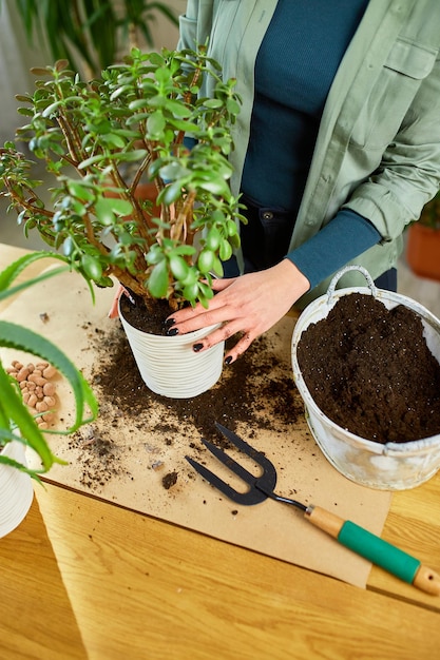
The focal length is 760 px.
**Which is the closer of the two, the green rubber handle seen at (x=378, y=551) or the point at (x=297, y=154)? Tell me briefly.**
Pretty sure it's the green rubber handle seen at (x=378, y=551).

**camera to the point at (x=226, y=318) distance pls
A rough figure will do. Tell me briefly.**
93 centimetres from the camera.

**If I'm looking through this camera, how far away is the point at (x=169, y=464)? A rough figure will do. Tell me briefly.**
92 centimetres or so.

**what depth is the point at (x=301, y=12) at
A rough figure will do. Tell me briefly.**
Somewhere near 99 centimetres.

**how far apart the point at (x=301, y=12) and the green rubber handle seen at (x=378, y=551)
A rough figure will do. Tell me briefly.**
It's about 68 centimetres.

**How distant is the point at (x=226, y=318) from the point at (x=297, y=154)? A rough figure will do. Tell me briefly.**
My estimate is 31 centimetres.

